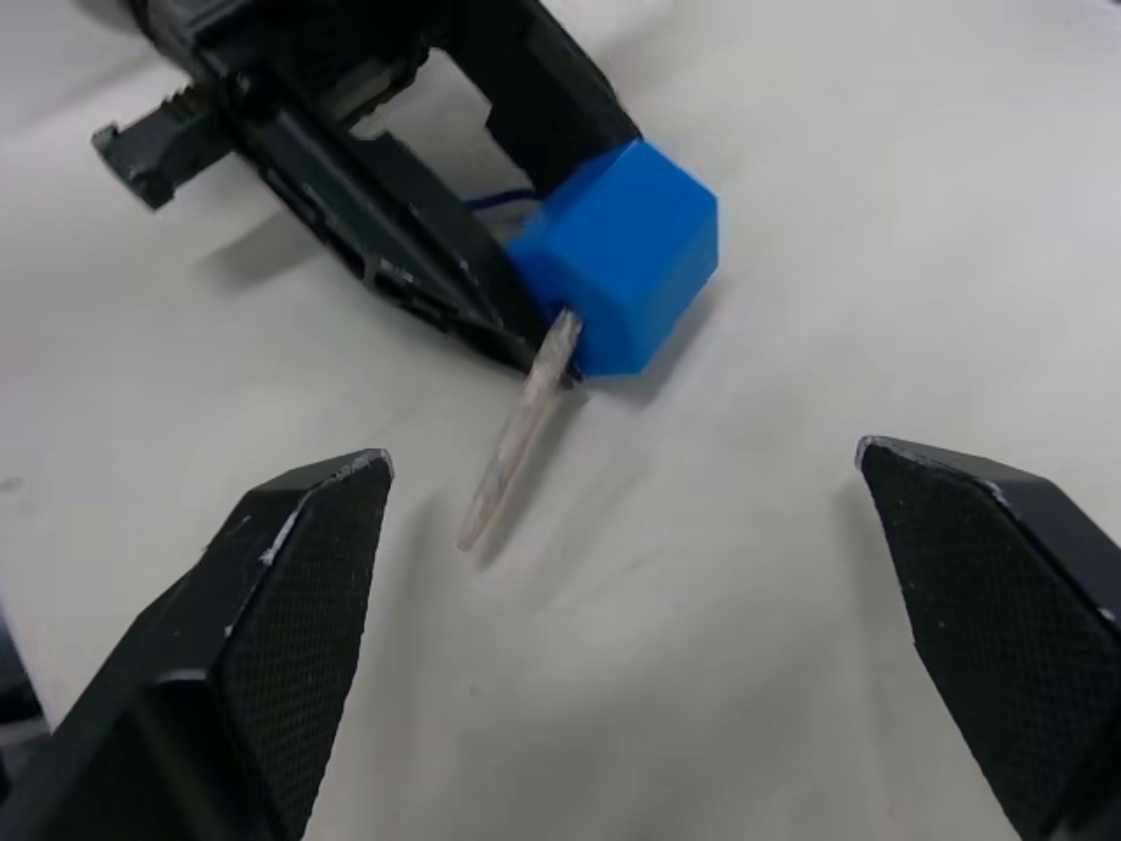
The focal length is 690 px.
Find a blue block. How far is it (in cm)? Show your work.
Position in the image: (617, 246)
Opposite edges: (573, 309), (685, 174)
Span in the image = sqrt((685 - 573)**2 + (309 - 174)**2) = 175 px
Actual span ~ 3.2 cm
Depth = focal length * actual span / span in the image = 690 * 3.2 / 175 = 12.6 cm
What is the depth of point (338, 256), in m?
0.122
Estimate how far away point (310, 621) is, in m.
0.072
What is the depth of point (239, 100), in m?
0.115
